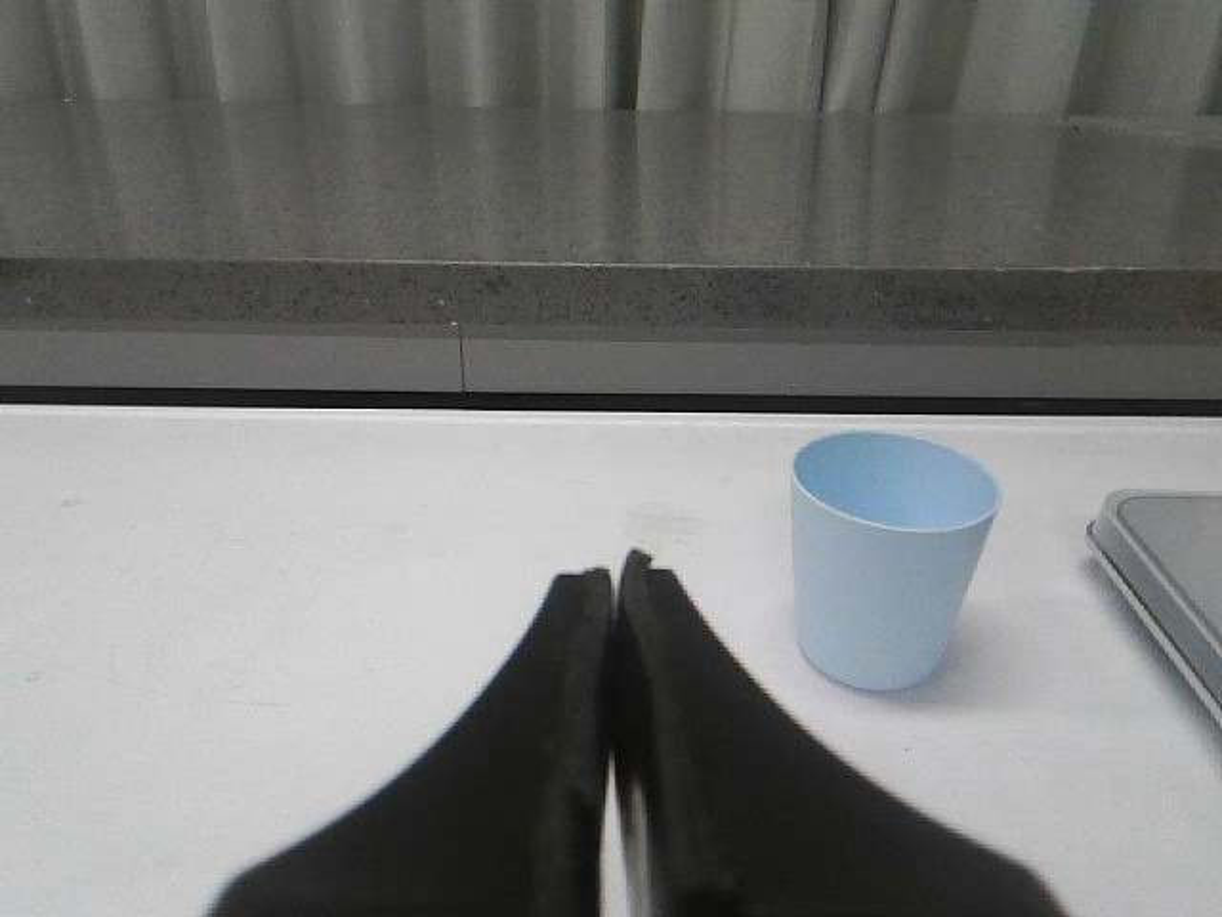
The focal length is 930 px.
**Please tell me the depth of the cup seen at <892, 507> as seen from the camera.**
0.393 meters

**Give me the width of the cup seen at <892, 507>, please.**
0.066 meters

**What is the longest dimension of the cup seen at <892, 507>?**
0.100 meters

